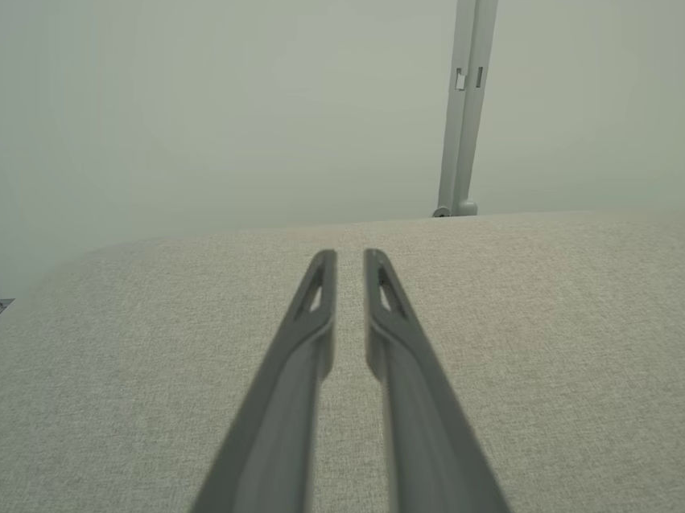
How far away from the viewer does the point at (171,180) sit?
735 mm
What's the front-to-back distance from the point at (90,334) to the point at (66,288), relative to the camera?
68 mm
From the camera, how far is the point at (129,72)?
630 mm
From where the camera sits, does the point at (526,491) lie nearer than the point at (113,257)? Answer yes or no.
yes
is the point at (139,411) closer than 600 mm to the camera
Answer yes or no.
yes
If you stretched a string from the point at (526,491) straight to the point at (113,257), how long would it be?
448 mm
